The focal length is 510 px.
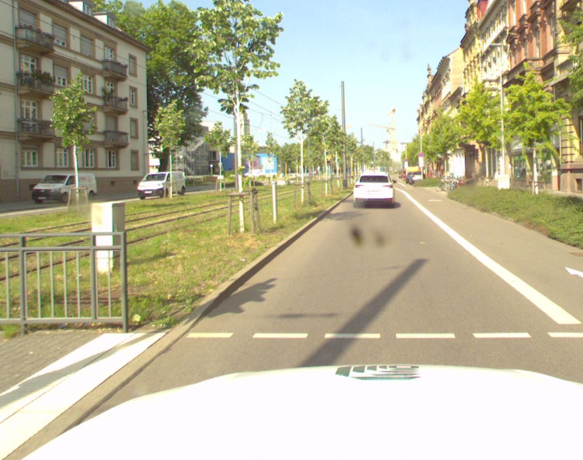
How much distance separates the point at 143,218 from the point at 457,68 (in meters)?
65.0

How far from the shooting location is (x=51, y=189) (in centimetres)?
3493

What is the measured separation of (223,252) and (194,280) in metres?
2.83

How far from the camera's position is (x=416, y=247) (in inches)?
400

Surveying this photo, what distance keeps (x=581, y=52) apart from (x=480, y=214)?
811 centimetres

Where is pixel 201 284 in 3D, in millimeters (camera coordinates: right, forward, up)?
(-1086, 7038, -663)

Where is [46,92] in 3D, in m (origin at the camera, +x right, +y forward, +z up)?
(-17.33, 39.40, 10.02)

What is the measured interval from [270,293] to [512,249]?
5.41m

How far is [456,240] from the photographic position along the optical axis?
1116 centimetres

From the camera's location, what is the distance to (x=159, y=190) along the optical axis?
3799cm

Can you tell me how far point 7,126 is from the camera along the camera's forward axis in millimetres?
36902

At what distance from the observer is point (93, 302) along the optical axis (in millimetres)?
6419

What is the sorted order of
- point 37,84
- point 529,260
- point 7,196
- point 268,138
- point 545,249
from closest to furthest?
point 529,260
point 545,249
point 7,196
point 37,84
point 268,138

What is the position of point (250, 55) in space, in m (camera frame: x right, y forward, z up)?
(-0.86, 11.67, 3.98)

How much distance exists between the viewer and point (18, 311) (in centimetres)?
630

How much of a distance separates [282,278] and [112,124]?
4668 centimetres

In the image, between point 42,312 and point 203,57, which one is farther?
point 203,57

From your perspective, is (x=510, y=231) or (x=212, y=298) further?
(x=510, y=231)

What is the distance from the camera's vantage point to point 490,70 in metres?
46.8

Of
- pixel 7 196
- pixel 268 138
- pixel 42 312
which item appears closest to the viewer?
pixel 42 312

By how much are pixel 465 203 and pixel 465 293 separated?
63.2ft

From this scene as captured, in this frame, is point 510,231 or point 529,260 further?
point 510,231

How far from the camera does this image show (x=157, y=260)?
9507 mm
